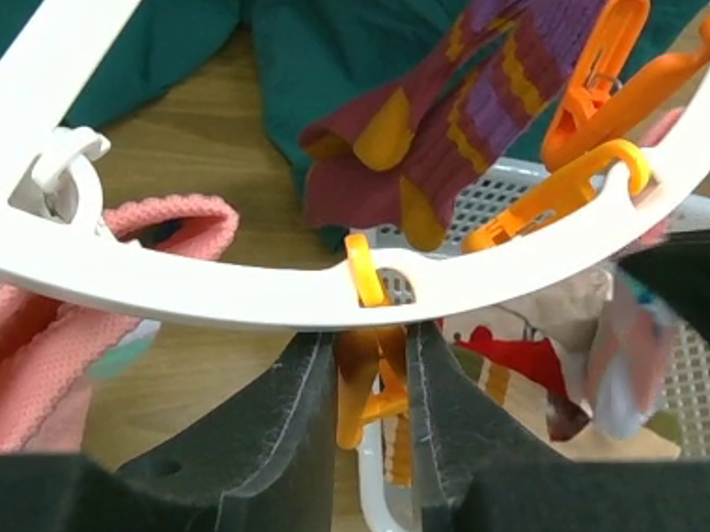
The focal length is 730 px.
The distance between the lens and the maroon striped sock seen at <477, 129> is 12 inches.
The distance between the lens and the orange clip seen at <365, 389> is 6 inches.
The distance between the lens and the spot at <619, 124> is 8 inches.
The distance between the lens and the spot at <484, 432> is 3 inches.
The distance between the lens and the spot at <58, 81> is 5 inches.
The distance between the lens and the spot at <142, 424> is 19 inches.
